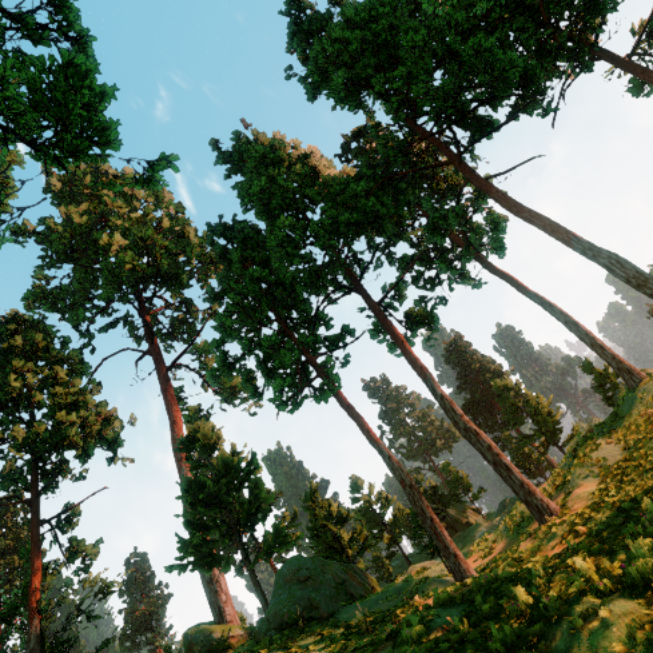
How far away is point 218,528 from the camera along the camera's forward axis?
86.2 feet

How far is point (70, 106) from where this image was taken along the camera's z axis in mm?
7347

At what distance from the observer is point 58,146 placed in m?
8.15

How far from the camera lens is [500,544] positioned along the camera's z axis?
2390 cm

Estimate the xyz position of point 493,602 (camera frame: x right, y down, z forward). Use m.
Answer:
(3.78, 6.25, 10.45)

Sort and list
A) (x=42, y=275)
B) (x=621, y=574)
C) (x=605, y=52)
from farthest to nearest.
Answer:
(x=42, y=275) → (x=605, y=52) → (x=621, y=574)

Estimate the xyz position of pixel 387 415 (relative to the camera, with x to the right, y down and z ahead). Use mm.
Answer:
(10661, 15451, 77745)

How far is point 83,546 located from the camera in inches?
1086

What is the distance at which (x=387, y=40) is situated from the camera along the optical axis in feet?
66.5

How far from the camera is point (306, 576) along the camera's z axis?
22.8 meters

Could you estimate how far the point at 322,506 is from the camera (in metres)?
33.9

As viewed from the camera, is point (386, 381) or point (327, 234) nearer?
point (327, 234)

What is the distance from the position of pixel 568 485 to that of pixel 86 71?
2348 centimetres

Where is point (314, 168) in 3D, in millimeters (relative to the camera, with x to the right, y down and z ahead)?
(-790, -9700, 25348)

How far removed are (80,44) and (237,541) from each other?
2690cm

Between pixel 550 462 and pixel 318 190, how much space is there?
46.7 meters

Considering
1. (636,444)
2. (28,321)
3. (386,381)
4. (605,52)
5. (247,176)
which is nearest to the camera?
(636,444)

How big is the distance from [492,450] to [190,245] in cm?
3119

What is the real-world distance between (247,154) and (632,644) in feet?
92.1

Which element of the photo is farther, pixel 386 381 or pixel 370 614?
pixel 386 381

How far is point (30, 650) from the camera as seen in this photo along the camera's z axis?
2173 centimetres

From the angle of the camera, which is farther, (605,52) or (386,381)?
(386,381)

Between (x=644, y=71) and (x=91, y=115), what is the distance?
25437 millimetres
